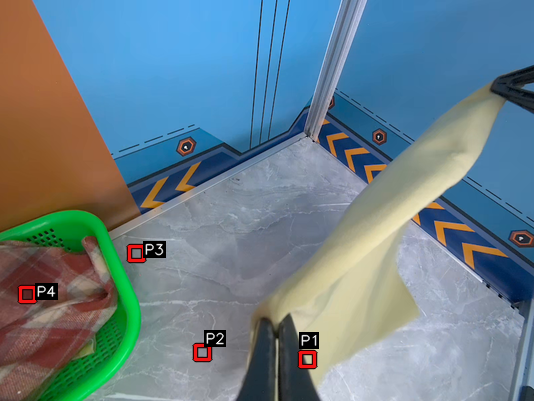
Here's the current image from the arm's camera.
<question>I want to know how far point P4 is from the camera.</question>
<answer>Maybe 13.8 inches.</answer>
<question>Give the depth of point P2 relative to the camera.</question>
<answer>I'd estimate 15.3 inches.</answer>
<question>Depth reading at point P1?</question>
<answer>Point P1 sits about 11.0 inches away.</answer>
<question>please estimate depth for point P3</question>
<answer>It's about 18.5 inches away.</answer>
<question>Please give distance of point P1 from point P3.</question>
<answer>My estimate is 14.8 inches.</answer>
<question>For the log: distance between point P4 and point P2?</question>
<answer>Close to 10.6 inches.</answer>
